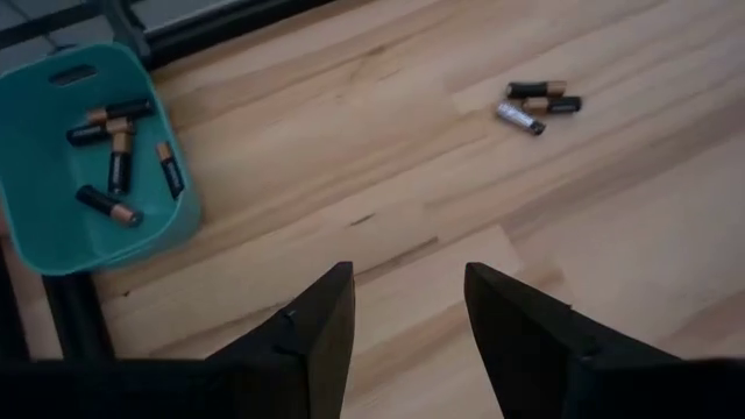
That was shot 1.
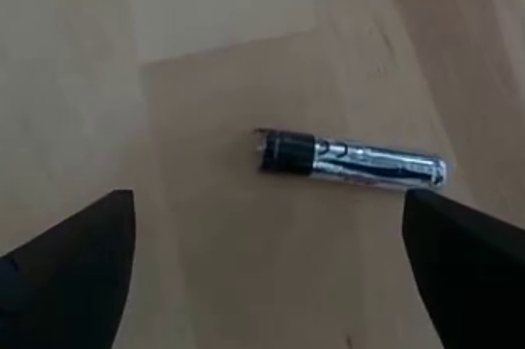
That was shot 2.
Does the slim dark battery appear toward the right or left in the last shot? right
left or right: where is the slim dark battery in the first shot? left
